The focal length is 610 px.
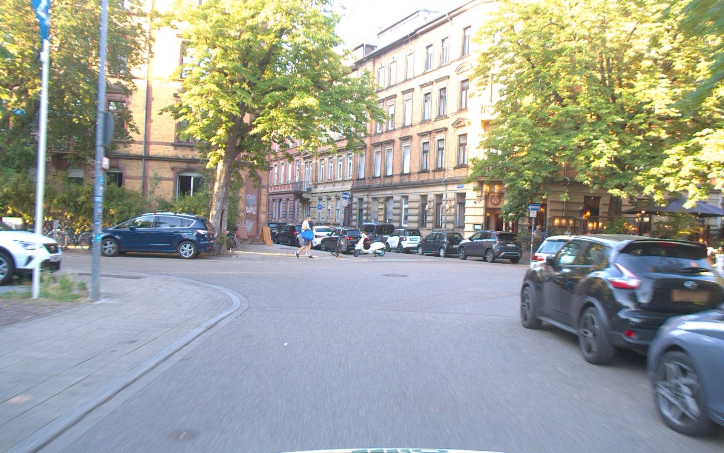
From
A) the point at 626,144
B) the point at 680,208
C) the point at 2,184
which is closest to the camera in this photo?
the point at 2,184

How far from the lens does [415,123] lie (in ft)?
149

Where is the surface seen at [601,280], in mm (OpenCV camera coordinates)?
(2789, 654, 7265)

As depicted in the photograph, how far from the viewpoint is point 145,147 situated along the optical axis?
34869 millimetres

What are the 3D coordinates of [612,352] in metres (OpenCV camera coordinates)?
(2.85, 1.44, 7.09)

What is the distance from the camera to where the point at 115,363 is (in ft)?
20.8

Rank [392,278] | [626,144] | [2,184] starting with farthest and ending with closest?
[626,144] > [2,184] > [392,278]

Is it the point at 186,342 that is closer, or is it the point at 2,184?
the point at 186,342

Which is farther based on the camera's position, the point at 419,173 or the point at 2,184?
the point at 419,173

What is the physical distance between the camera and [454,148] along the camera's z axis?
133ft

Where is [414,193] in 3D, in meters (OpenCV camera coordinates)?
(3.46, -2.05, 45.26)

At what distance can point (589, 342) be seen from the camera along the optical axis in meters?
7.53

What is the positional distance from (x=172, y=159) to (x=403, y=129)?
18950 mm

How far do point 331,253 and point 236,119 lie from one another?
9268 mm

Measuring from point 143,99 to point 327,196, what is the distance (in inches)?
1072

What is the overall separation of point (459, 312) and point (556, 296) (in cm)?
266

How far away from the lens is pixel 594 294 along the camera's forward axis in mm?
7485

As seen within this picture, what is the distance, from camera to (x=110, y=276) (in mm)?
15185

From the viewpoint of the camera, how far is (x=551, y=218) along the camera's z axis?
123 feet

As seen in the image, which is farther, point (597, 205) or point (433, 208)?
point (433, 208)

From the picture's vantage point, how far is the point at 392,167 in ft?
159

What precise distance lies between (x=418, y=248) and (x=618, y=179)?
46.8ft

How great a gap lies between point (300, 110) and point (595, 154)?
12417 millimetres
